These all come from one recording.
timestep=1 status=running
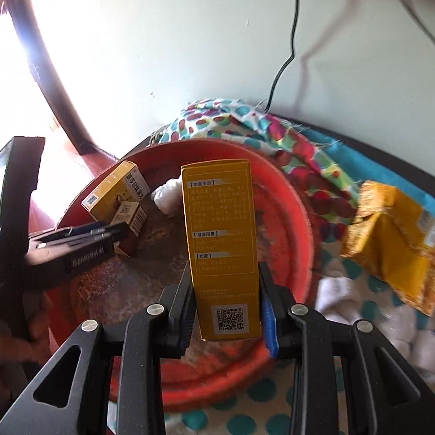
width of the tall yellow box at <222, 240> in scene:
29 millimeters
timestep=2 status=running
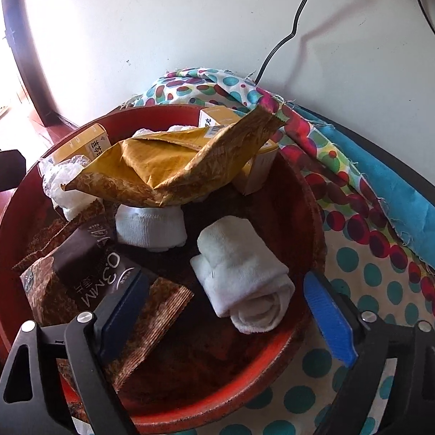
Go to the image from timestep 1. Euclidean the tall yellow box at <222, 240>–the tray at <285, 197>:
157 millimeters
